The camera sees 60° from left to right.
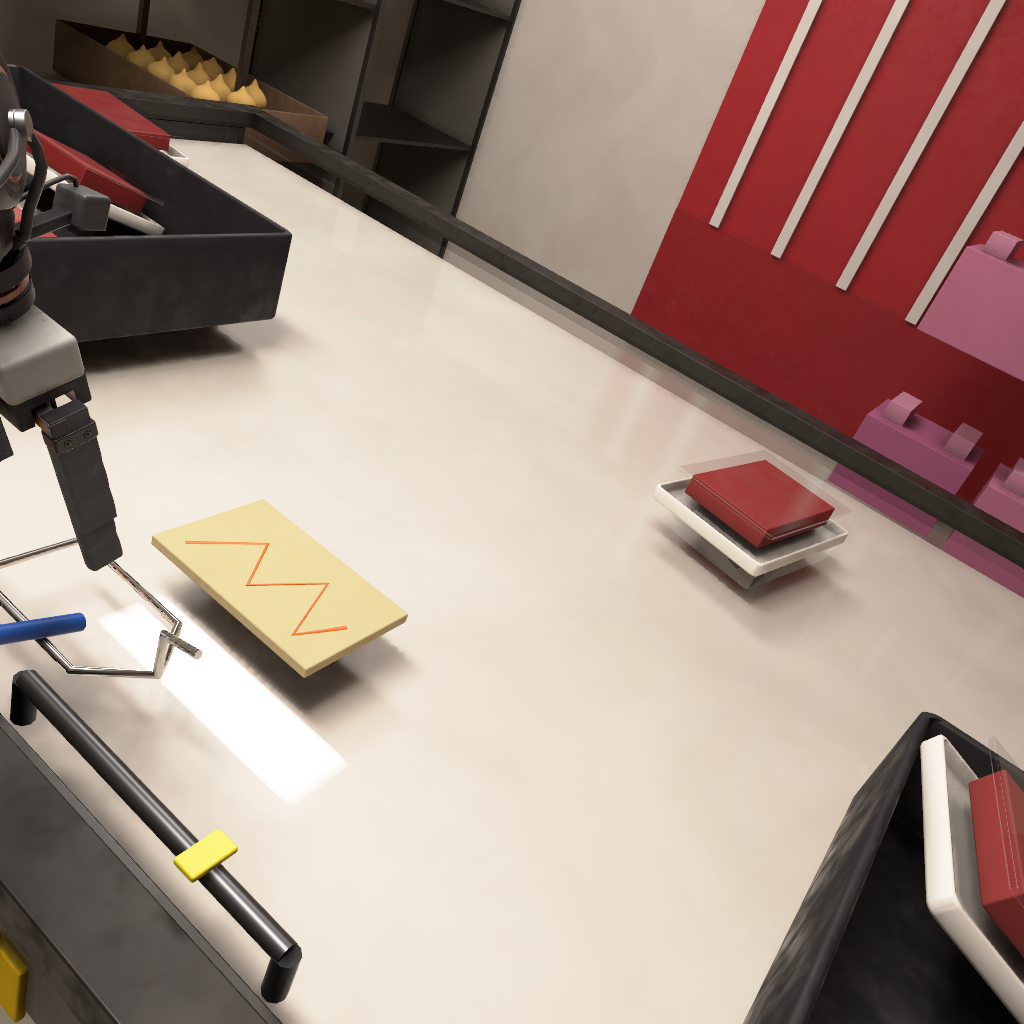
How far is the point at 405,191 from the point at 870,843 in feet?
6.36

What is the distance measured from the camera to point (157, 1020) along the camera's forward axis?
49.9 centimetres

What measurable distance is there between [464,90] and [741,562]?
3226 millimetres

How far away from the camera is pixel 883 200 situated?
9.754ft

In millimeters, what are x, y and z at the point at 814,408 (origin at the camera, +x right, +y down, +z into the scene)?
(1116, -382, 3290)

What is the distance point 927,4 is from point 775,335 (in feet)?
3.65

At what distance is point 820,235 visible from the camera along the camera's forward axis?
3.13 metres

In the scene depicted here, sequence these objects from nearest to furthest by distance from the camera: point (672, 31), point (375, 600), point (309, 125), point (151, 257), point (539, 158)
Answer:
point (375, 600) → point (151, 257) → point (309, 125) → point (672, 31) → point (539, 158)

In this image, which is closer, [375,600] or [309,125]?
[375,600]

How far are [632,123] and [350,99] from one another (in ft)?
3.56

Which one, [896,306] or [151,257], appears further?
[896,306]

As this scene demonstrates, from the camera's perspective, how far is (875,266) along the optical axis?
120.25 inches

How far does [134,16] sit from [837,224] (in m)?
2.72

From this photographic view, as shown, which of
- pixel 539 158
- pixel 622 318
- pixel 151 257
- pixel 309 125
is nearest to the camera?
pixel 151 257

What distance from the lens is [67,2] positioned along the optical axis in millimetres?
3160

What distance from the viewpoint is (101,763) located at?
23.72 inches

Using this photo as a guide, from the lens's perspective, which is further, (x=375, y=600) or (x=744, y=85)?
(x=744, y=85)

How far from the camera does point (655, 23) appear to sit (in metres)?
3.30

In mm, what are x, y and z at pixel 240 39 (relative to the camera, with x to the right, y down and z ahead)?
(-1149, -2000, 3775)

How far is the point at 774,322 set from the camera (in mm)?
3289

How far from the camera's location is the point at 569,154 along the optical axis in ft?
11.89

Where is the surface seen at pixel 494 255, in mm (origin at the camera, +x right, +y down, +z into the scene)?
(-41, -594, 2064)

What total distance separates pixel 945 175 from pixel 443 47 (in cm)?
213.3
